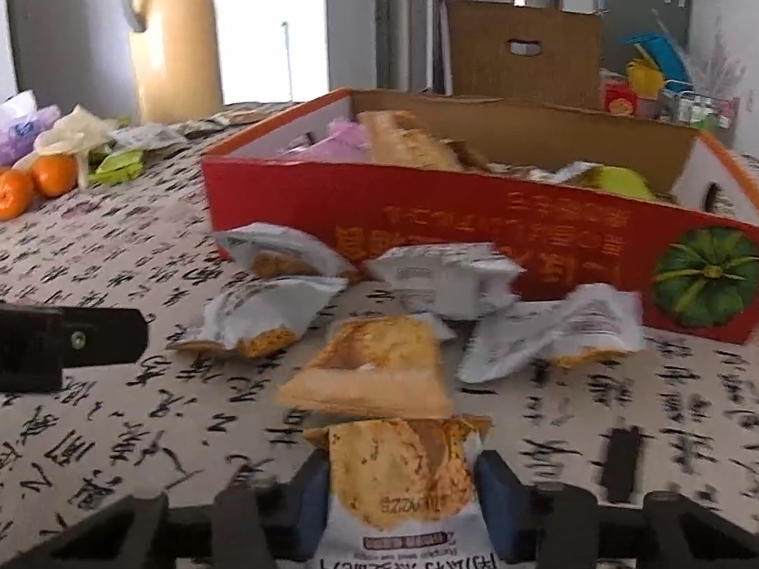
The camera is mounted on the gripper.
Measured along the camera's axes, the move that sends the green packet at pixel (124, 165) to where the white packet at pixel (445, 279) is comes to 0.31 m right, 0.16 m down and 0.25 m back.
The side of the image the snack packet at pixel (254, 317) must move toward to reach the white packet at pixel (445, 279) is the right.
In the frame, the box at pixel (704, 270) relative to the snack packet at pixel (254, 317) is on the right.
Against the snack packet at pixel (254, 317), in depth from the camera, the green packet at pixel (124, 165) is farther.
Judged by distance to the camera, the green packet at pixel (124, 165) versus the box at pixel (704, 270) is farther.
